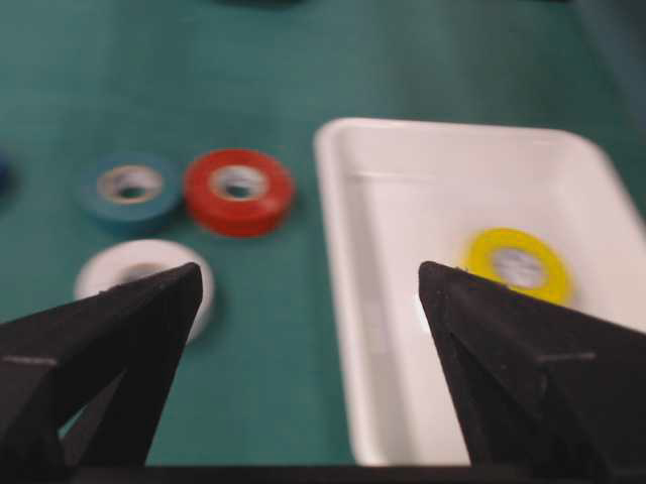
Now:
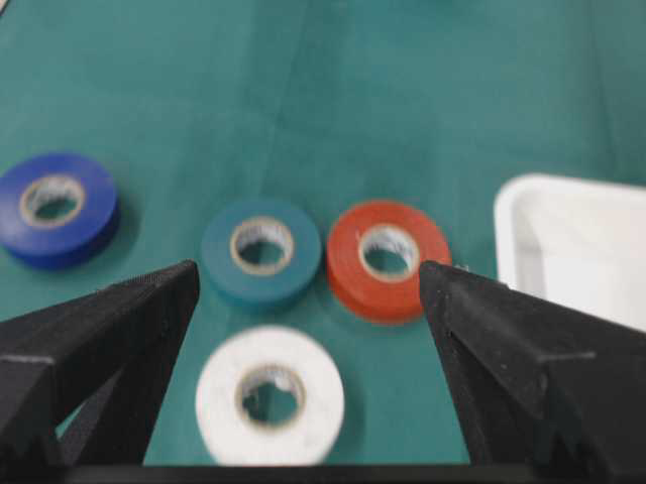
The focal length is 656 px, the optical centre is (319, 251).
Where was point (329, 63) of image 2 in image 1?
[181, 56]
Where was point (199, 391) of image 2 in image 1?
[85, 287]
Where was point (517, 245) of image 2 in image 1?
[343, 173]
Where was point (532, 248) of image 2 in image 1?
[353, 177]
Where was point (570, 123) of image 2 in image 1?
[381, 92]
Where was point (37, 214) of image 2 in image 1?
out of view
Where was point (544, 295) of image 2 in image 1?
[368, 209]
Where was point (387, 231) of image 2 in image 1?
[238, 169]
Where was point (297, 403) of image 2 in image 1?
hidden
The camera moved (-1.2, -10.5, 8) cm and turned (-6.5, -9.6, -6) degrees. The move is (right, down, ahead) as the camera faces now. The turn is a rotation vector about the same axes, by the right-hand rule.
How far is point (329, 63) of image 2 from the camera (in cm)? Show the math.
Same point in image 1: (181, 56)
Lens distortion: small
With the camera's turn undone = (181, 56) rotated by (6.5, 9.6, 6) degrees = (315, -32)
Parallax in y = -32 − 63 = -95 px
Pixels from centre = -32 − 251 = -283 px
Depth = (focal length × move down − pixels from centre × move ahead) / parallax = (656 × (-10.5) − (-283) × 8) / (-95) = (-6888 − (-2264)) / (-95) = -4624 / (-95) = 48.7 cm
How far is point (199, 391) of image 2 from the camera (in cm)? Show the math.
Same point in image 1: (85, 287)
Lens distortion: small
With the camera's turn undone = (85, 287) rotated by (6.5, 9.6, 6) degrees = (204, 194)
Parallax in y = 194 − 391 = -197 px
Pixels from centre = 194 − 251 = -57 px
Depth = (focal length × move down − pixels from centre × move ahead) / parallax = (656 × (-10.5) − (-57) × 8) / (-197) = (-6888 − (-456)) / (-197) = -6432 / (-197) = 32.6 cm
